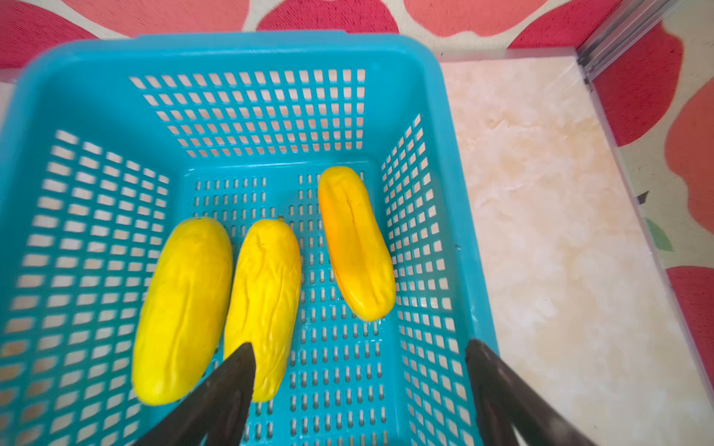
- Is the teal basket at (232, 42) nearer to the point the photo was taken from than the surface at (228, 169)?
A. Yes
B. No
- A
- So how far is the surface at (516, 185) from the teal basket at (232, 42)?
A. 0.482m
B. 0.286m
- B
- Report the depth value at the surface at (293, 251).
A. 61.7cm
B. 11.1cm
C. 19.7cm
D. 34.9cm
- C
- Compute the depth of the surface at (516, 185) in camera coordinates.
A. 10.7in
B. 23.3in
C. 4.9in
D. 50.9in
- A
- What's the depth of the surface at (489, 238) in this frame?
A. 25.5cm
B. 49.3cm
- A
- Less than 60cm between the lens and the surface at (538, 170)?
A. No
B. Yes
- B
